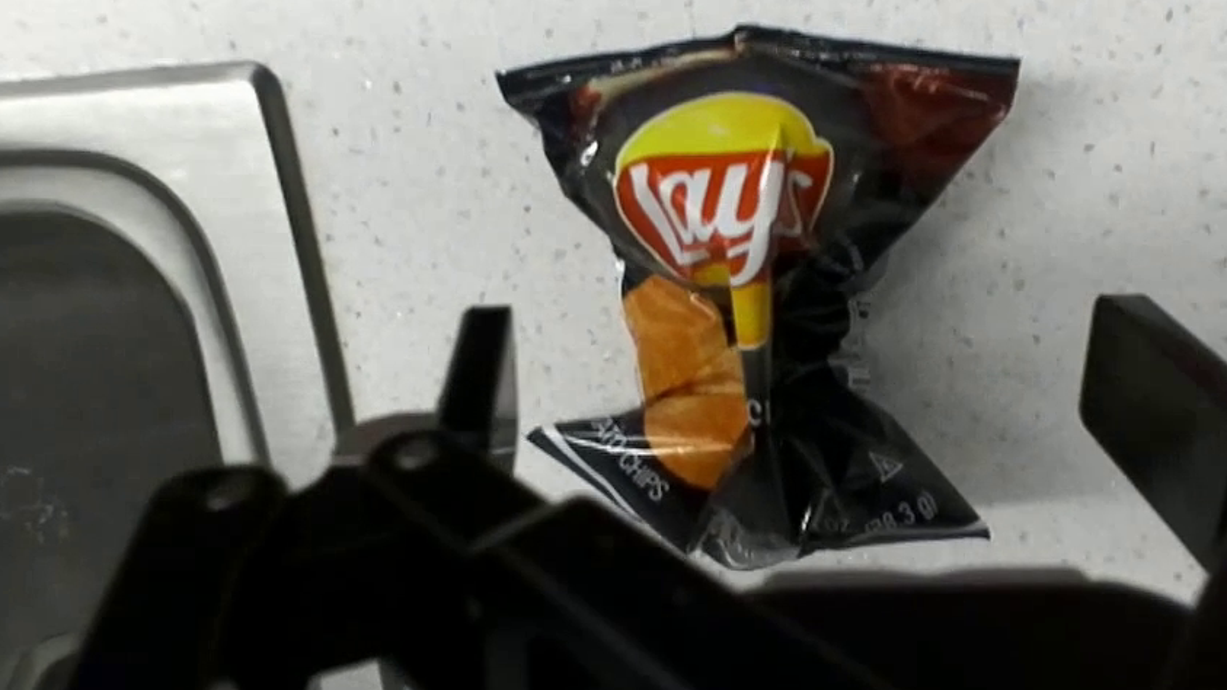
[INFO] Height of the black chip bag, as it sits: 0.07 m.
